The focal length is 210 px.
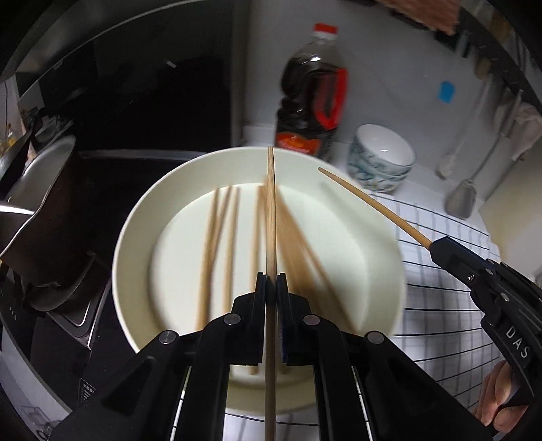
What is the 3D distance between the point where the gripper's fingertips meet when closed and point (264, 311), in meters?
0.042

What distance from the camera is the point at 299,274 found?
0.223 m

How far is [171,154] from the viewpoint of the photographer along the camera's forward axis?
14.31 inches

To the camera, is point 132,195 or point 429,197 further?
point 429,197

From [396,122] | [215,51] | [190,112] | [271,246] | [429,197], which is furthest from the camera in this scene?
[429,197]

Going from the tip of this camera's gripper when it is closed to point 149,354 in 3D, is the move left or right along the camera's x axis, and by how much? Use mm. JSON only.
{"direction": "left", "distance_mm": 43}

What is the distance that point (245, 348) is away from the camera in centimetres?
6.9

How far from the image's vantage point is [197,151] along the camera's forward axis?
359mm

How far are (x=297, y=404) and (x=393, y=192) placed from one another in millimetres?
401

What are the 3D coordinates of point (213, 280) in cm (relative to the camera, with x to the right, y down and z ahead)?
(-6.2, 5.7, 21.1)

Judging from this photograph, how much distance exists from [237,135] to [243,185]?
138 mm

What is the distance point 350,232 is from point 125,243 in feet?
0.884

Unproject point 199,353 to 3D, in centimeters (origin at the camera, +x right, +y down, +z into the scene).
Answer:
(-2.4, 4.3, 5.8)

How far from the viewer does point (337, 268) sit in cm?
23.5

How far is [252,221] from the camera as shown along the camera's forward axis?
260mm

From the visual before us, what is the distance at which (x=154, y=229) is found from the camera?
8.73 inches

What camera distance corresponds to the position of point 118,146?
0.360 metres

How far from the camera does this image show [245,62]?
0.276m

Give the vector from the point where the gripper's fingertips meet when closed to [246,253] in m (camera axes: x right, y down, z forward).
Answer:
(-0.028, -0.004, 0.104)

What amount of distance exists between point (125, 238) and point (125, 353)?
0.454 feet

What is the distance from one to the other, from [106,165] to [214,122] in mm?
289

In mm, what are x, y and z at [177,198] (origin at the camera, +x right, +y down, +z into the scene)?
(-120, -37, 245)

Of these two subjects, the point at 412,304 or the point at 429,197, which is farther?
the point at 429,197

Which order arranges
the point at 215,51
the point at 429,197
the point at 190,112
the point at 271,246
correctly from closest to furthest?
the point at 271,246 → the point at 215,51 → the point at 190,112 → the point at 429,197

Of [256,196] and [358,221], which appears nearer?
[358,221]

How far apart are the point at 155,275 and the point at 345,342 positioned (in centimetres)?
21.1

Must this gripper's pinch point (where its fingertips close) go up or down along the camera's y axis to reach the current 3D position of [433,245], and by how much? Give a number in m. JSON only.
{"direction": "up", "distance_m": 0.021}
